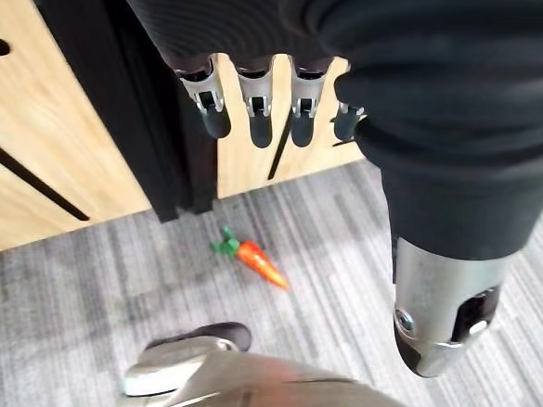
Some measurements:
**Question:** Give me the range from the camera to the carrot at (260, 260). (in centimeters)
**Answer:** 66.9 cm

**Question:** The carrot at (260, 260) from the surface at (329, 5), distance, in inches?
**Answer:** 25.0 in

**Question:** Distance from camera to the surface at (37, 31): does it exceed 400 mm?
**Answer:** no

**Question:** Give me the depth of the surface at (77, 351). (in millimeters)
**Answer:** 581 mm

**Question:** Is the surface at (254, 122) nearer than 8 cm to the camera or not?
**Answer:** no

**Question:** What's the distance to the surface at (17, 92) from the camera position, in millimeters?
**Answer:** 262 mm

